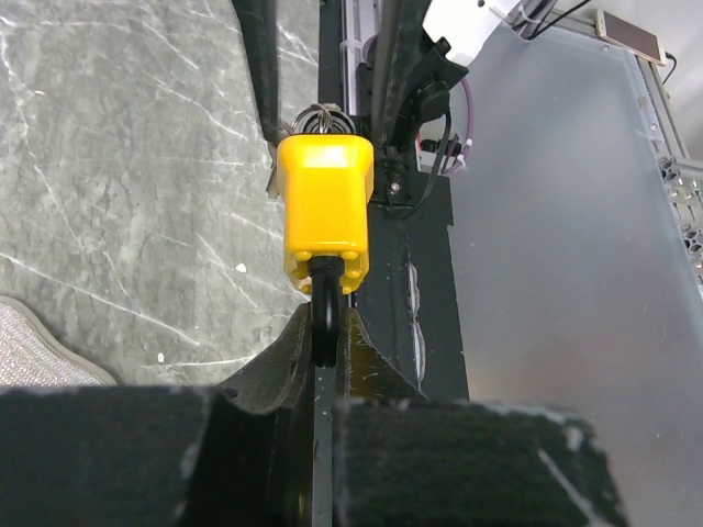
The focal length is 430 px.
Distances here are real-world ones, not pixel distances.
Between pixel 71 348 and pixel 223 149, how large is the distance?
23.6 centimetres

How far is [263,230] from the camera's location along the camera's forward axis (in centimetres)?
43.2

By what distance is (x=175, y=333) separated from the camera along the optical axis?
0.37 metres

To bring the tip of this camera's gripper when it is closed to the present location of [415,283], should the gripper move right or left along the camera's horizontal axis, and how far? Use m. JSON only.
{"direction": "right", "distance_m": 0.075}

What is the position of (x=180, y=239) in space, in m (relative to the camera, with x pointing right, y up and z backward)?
(-0.160, 0.025, -0.404)

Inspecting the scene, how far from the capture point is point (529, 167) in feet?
1.88

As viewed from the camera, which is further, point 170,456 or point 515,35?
point 515,35

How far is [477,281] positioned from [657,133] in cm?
47.9

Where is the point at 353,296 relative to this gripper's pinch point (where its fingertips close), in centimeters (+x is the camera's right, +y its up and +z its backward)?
(0.9, -1.3, -28.4)

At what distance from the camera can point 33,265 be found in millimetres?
360

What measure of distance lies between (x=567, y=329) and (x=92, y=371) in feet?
1.58

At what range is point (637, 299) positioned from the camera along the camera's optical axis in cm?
54.6

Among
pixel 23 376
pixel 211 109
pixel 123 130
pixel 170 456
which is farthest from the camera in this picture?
pixel 211 109

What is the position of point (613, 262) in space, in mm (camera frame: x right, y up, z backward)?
(344, 4, -556)

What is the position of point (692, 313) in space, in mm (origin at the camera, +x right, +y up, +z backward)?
(457, -63, -567)

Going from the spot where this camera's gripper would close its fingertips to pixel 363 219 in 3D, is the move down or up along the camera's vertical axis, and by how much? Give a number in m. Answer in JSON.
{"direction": "up", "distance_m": 0.031}

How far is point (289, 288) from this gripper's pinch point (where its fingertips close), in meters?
0.28

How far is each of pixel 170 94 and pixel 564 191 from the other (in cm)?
50.2

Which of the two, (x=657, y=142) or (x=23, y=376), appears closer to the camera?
(x=23, y=376)

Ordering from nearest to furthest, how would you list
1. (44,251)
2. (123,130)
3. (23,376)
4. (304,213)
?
(304,213)
(23,376)
(44,251)
(123,130)

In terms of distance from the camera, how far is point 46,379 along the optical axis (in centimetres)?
32.1

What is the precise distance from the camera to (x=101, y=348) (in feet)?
1.16

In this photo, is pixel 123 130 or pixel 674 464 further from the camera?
pixel 674 464

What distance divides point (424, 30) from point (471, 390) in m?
0.34

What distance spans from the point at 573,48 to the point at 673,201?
0.30m

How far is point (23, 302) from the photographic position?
34.9cm

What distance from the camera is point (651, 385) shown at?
1.650 feet
